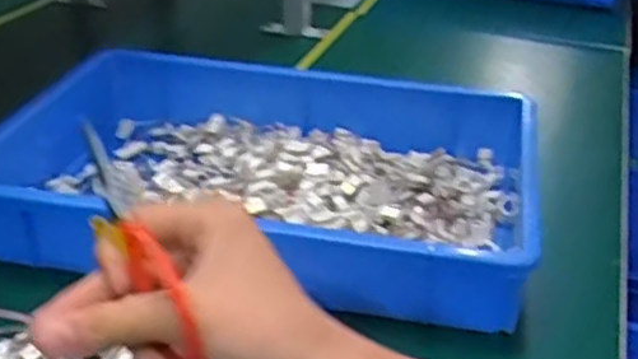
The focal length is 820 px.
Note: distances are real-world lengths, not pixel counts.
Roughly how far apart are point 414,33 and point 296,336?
1.073 m

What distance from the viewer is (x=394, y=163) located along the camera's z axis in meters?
0.739

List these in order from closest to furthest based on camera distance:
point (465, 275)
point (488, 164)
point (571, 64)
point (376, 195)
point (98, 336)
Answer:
point (98, 336), point (465, 275), point (376, 195), point (488, 164), point (571, 64)

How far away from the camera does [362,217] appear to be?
0.658 m

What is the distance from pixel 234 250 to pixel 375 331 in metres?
0.251

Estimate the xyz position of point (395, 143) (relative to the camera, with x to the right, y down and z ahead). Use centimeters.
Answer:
(7.7, -3.6, 81.9)

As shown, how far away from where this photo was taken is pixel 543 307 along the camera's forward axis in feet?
2.057

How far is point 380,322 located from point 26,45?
82.3cm

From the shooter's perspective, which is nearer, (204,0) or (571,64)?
(571,64)

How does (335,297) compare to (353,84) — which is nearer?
(335,297)

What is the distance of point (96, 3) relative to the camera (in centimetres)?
124.2

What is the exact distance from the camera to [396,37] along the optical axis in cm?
139.5

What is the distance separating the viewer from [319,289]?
0.585 m

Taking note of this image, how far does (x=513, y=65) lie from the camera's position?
1201 mm

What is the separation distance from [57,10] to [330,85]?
58.9 centimetres

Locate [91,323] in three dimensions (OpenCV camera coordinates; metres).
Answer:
(-0.097, 0.062, 0.354)

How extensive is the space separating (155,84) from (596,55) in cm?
64.0

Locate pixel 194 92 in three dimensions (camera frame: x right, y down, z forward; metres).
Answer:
(-0.125, -0.088, 0.837)

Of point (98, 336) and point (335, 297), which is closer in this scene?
point (98, 336)

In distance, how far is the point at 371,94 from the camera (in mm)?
799

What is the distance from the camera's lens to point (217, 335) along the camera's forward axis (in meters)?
0.347

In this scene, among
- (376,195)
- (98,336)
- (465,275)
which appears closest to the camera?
(98,336)

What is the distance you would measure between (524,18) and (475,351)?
81.8cm
